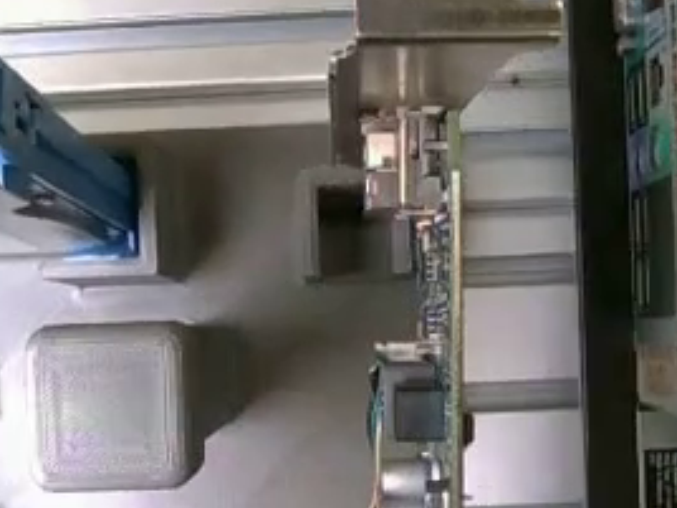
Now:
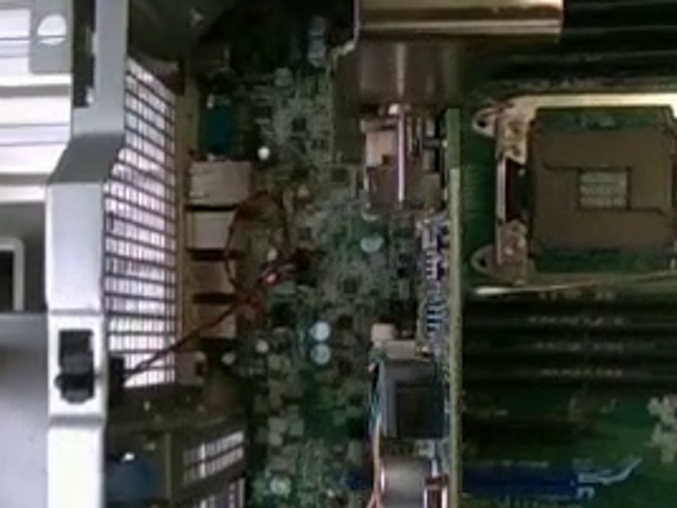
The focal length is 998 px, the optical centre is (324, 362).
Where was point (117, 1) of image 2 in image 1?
out of view
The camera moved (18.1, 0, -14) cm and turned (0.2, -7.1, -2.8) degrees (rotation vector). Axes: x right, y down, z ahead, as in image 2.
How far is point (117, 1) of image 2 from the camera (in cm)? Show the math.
In image 1: out of view, so can't triangulate
Depth by eye: about 28.2 cm
